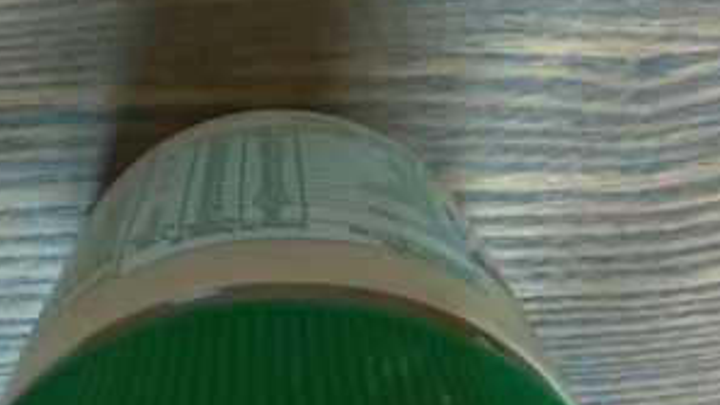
deeper of the point at (275, 289) and the point at (175, 98) = the point at (175, 98)
depth at the point at (403, 52) = 4.8 inches
camera depth of the point at (127, 326) = 2.7 inches
depth at the point at (386, 81) = 4.9 inches
the point at (692, 260) depth (from camera) = 5.7 inches
sensor-to-point at (522, 251) distance = 5.5 inches
